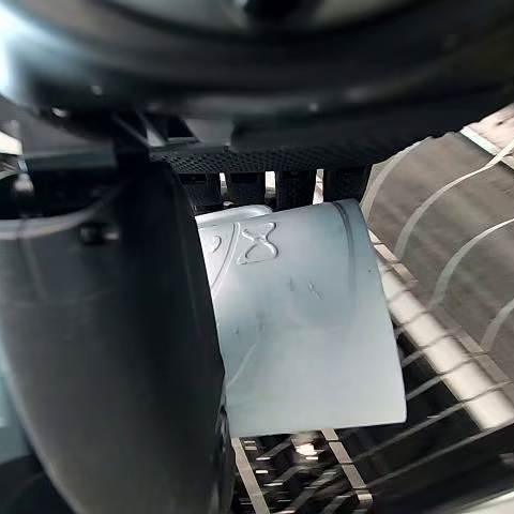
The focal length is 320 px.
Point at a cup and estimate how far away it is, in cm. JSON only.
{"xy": [299, 322], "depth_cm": 9.2}
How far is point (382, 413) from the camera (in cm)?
9.3
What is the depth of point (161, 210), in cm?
5.7
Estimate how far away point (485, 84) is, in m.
0.049
